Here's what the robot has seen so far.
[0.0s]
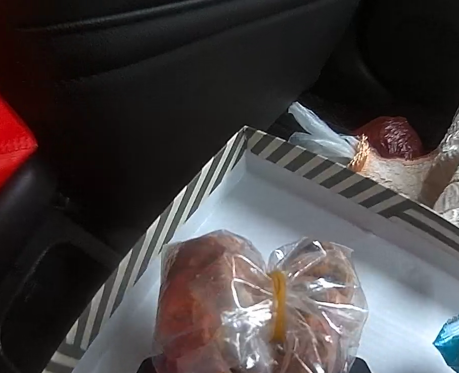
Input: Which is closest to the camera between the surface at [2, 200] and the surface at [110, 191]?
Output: The surface at [2, 200]
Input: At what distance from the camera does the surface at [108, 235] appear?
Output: 17.2 cm
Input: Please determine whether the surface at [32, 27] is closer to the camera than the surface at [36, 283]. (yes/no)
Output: Yes
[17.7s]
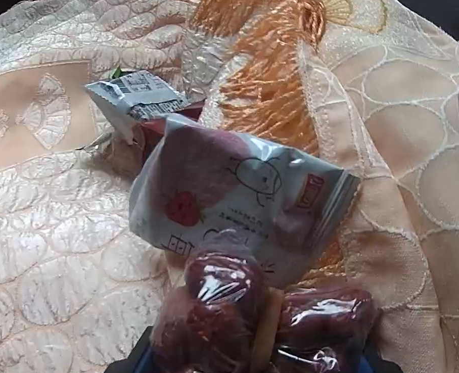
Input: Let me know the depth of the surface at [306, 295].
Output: 9.8 cm
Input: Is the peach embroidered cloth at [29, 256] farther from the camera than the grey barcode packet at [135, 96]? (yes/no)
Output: No
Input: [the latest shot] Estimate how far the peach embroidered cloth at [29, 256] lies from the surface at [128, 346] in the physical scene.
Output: 6.9 cm
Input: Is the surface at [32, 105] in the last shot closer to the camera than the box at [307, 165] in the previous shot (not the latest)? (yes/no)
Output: No
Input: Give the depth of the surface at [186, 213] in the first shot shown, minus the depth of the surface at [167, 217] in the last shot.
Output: 4.5 cm
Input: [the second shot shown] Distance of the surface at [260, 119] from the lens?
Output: 14.5 cm
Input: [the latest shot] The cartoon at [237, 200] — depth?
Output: 10.6 cm
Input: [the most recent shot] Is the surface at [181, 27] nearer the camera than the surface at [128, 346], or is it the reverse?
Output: The surface at [128, 346]
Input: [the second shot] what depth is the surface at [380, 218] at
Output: 9.6 cm
